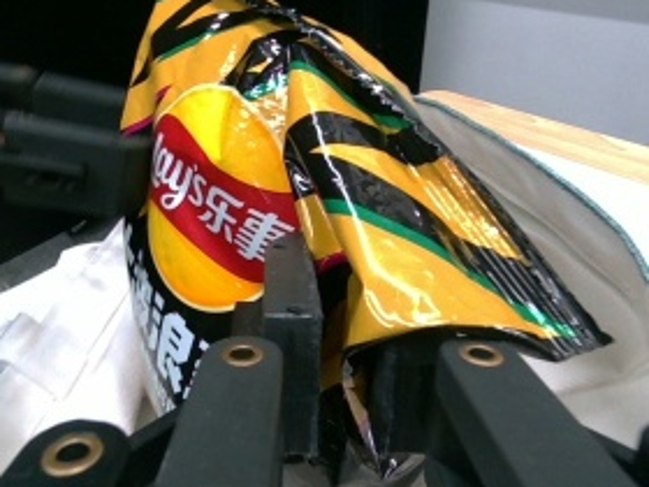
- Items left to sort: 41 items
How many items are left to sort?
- 41 items
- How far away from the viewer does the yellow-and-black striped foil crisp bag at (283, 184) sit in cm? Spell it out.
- Twelve centimetres
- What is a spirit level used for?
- A spirit level is used to check whether a surface is perfectly horizontal or vertical.
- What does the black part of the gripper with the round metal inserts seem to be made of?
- The black part seems to be made of plastic, with brass-coloured metal inserts.
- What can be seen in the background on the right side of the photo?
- There is a plain grey surface, with a light wood-coloured edge and something pale with a teal rim below it.
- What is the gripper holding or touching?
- It seems to be holding a shiny bag of Lay's crisps.
